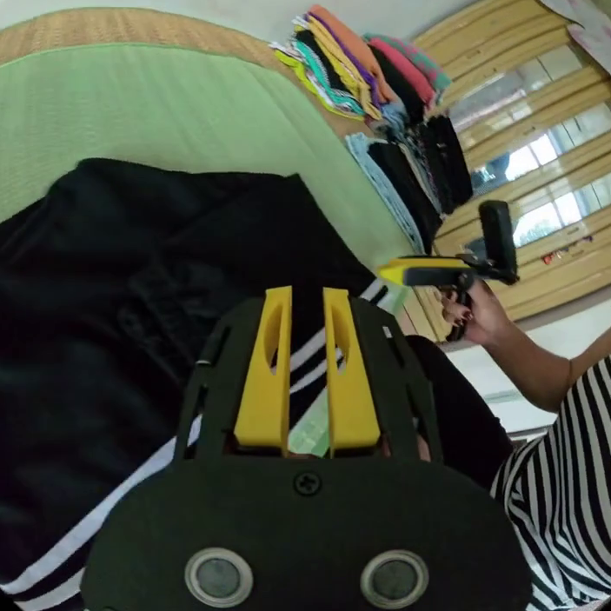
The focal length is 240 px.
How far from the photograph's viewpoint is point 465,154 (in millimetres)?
1057

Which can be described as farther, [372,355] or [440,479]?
[372,355]

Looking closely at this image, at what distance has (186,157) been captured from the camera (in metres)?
0.27

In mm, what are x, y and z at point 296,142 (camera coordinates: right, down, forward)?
(-19, -348, 453)

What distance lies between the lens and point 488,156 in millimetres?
997

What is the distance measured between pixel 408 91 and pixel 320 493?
1.24 m

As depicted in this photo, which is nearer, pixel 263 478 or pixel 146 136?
pixel 263 478

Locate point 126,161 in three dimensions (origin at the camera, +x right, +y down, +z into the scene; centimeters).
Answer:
(-19.5, -15.6, 19.4)

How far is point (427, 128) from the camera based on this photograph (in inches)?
31.77

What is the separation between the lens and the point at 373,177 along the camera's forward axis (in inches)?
24.77

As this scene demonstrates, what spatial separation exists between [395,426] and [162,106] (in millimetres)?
451

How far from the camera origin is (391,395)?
73 mm

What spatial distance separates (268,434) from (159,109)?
423 millimetres

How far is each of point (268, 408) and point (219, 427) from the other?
0.62 inches

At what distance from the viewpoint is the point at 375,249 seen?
21.05 inches

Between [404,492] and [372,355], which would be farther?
[372,355]

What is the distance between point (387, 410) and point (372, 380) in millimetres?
12

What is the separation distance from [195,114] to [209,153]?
0.09 m

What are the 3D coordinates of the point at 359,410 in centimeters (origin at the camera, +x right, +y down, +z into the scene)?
(1.6, 3.2, 7.0)

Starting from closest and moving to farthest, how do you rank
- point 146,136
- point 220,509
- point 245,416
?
point 220,509 → point 245,416 → point 146,136

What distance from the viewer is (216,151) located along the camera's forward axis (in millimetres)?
306

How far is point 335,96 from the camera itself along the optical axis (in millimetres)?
597

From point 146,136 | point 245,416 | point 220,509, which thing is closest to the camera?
point 220,509
